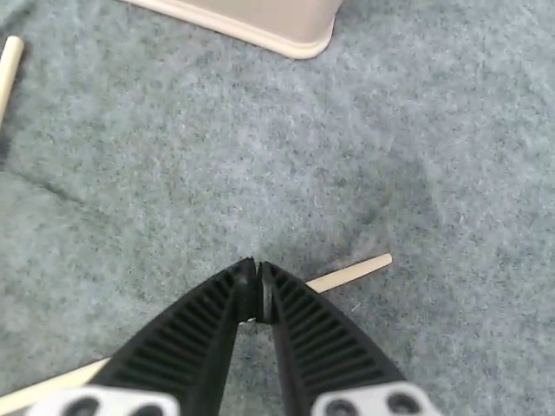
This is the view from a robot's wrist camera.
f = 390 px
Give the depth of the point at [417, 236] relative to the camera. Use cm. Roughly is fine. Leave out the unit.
17

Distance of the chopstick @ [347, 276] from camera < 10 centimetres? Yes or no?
No

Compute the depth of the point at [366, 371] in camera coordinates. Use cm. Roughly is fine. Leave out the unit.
8

